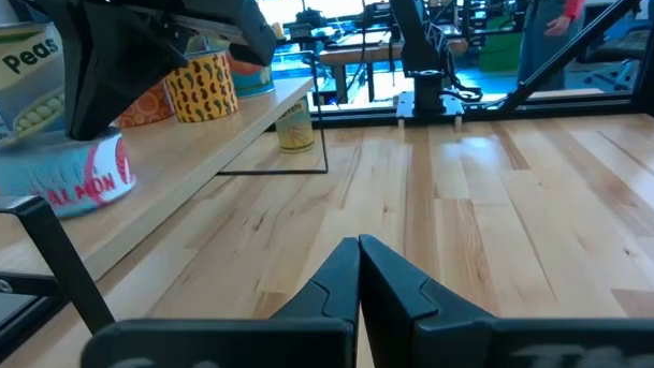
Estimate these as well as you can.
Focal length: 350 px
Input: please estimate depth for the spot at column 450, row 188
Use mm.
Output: approximately 458 mm
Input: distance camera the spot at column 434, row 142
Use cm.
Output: approximately 60.4 cm
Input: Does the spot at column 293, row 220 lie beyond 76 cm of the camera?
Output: no
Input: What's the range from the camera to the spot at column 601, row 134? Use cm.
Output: approximately 55.4 cm
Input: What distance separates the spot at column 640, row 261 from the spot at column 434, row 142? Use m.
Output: approximately 0.341 m
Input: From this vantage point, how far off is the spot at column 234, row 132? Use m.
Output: approximately 0.288 m
